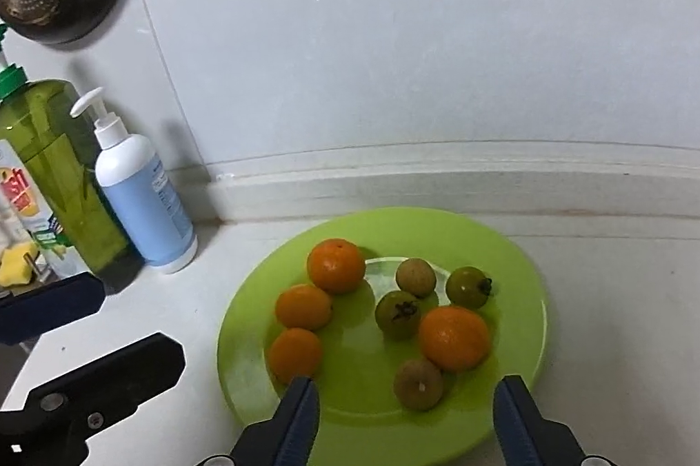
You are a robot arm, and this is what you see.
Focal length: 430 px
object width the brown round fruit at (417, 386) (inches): 1.1
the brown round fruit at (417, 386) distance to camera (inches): 8.9
